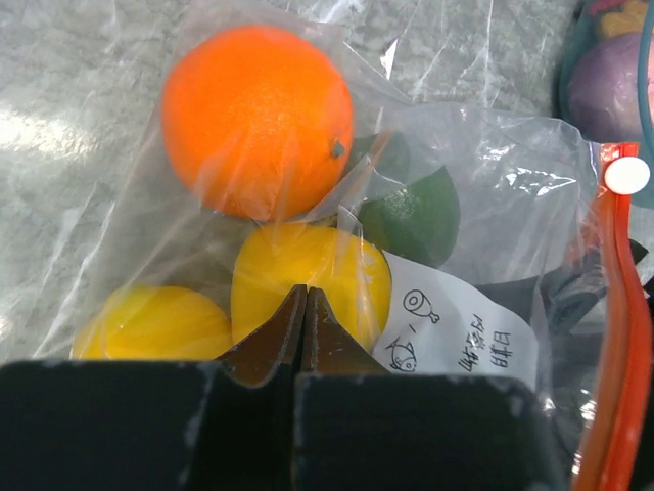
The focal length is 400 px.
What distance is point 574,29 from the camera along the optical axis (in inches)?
12.80

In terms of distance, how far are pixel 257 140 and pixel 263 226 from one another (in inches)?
1.48

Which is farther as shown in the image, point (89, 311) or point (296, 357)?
point (89, 311)

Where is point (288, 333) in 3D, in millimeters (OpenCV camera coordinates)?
(-9, 21, 97)

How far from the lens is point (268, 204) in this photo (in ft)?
0.545

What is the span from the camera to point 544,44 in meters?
0.310

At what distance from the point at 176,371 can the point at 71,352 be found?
0.177 m

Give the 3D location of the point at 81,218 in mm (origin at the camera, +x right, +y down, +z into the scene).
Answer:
(-105, -13, 171)

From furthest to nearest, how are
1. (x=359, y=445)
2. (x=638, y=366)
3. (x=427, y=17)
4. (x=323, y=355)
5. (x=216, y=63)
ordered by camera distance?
(x=427, y=17), (x=216, y=63), (x=638, y=366), (x=323, y=355), (x=359, y=445)

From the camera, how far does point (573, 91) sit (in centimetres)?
30.4

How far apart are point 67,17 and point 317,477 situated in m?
0.199

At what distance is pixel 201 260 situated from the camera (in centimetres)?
19.9

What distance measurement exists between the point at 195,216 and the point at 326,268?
0.076m

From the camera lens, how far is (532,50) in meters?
0.304

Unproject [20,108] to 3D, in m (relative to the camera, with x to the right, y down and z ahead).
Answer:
(-0.120, -0.055, 0.156)

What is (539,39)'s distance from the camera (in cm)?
30.6

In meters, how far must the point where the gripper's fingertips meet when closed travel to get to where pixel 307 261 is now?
0.017

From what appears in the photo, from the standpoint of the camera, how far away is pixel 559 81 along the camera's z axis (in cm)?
32.3

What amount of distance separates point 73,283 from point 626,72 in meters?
0.359

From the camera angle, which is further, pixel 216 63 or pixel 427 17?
pixel 427 17

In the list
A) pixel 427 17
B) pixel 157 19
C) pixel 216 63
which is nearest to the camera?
pixel 216 63

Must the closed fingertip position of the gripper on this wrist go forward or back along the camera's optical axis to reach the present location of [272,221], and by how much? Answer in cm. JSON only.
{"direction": "forward", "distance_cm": 2.2}

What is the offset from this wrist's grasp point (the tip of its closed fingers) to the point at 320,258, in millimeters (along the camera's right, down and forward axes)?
(4, -14, 13)

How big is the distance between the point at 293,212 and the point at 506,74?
0.721 feet

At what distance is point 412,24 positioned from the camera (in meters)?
0.244

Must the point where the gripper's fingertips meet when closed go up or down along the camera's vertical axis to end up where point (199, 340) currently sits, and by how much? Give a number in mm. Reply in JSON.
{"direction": "down", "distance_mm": 19}

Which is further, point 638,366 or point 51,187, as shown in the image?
point 51,187
